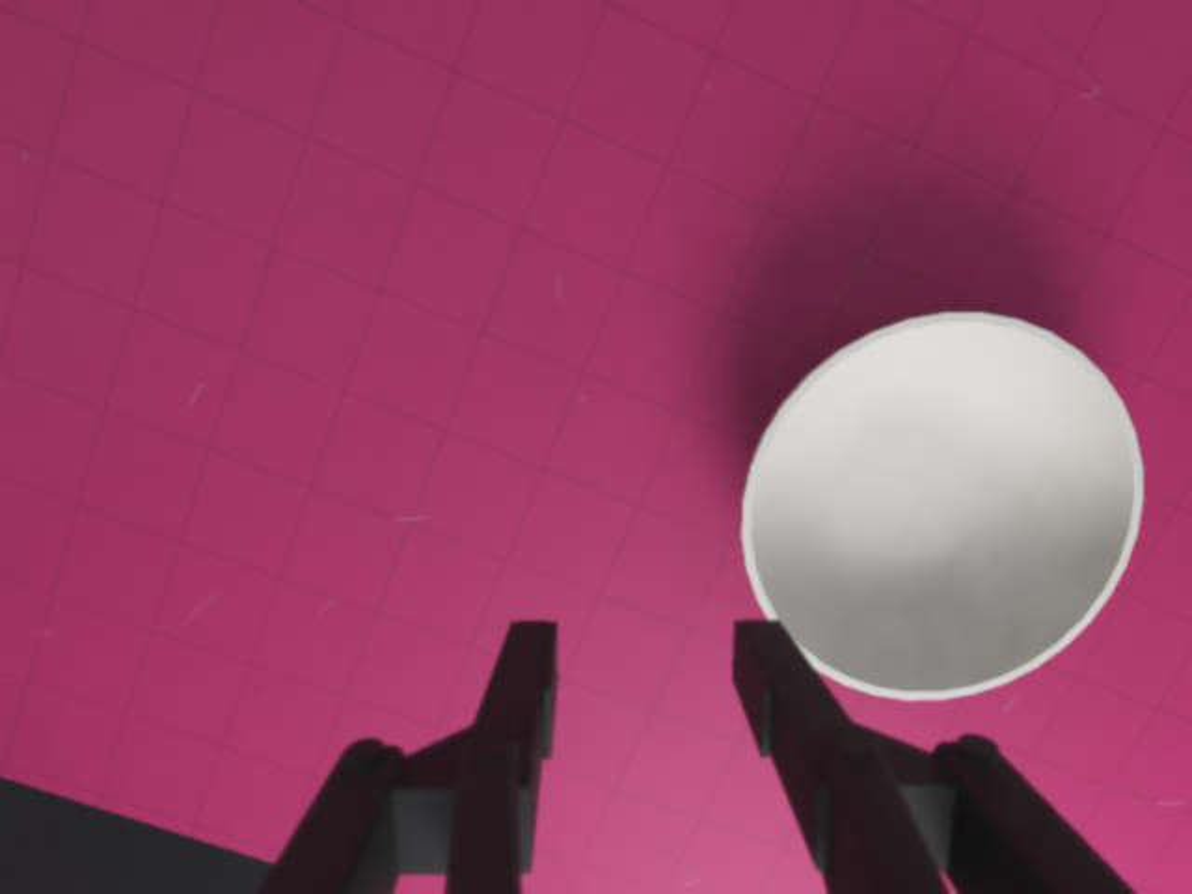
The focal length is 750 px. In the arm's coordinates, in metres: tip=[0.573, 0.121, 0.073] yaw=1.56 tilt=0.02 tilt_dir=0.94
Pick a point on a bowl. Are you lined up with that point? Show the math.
Bowl: at (943, 505)
Where the gripper would land: (607, 455)
Offset right in the image ~ 0.131 m
Offset up in the image ~ -0.020 m
Image right, in the arm's axes = (cos(yaw), sin(yaw)) = (cos(1.56), sin(1.56)) = (0.011, 1.000)
Image up, in the arm's axes = (-sin(yaw), cos(yaw)) = (-1.000, 0.011)
Move = offset right * image right + offset up * image up = 0.131 * (0.011, 1.000) + (-0.020) * (-1.000, 0.011) = (0.021, 0.131) m
Goal = tip + move = (0.573, 0.121) + (0.021, 0.131) = (0.594, 0.252) m
Distance to move = sqrt(0.021**2 + 0.131**2) = 0.133 m
Lined up (within 0.02 m)? 0.133 >= 0.02, so no
